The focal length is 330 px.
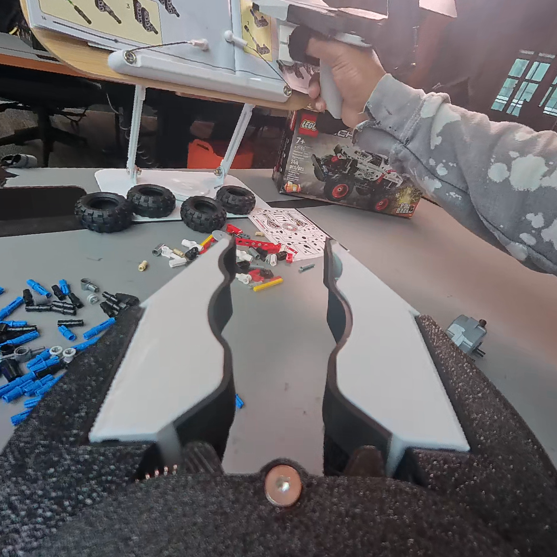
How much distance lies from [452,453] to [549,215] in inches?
12.88

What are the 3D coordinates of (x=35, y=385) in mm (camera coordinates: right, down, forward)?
(-145, 64, 196)

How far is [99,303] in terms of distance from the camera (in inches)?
10.53

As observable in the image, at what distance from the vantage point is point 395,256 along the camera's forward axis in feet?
1.56

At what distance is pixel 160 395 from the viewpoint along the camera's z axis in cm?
7.0

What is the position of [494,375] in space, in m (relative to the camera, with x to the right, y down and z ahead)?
(0.205, 0.093, 0.309)

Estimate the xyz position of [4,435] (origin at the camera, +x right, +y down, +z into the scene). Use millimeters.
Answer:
(-147, 84, 176)

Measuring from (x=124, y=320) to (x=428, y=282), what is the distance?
42.2 centimetres

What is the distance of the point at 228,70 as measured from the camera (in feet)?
1.24

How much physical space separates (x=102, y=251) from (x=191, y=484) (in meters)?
0.32

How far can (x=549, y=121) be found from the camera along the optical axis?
154.21 inches

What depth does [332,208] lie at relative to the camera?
1.899 feet

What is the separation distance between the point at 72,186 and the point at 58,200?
0.154ft

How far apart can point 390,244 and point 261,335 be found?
0.31 m

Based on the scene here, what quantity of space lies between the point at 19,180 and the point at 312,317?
1.298 feet

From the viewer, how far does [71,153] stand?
223.1 centimetres

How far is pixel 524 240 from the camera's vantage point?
1.025 ft

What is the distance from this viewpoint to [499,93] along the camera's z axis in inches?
153.67
